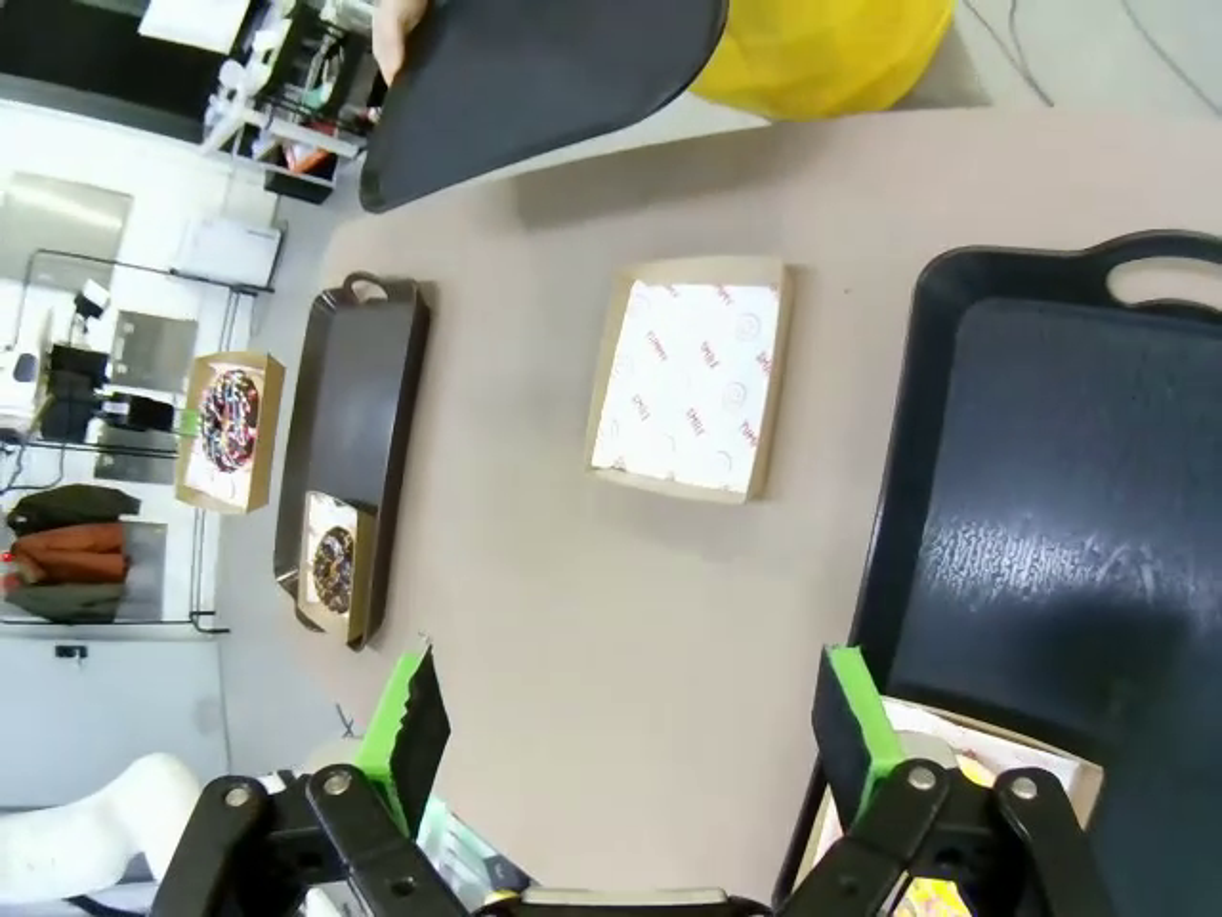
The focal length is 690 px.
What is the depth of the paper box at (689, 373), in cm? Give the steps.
True size: about 15.6 cm
Endpoints: (671, 493), (707, 259)
Size in pixels = sqrt((707 - 671)^2 + (493 - 259)^2) = 237 px
Depth = focal length * true size / size in pixels = 690 * 15.6 / 237 = 45.4 cm
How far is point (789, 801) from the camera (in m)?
0.37
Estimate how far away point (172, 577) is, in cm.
339.5
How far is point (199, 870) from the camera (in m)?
0.07
